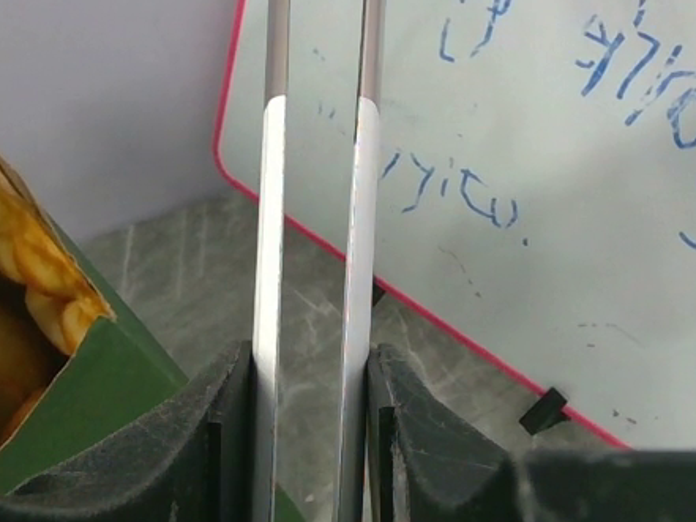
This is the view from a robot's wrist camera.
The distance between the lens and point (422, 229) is 17.5 inches.
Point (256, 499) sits 4.9 inches from the camera.
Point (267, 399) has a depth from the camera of 5.0 inches.
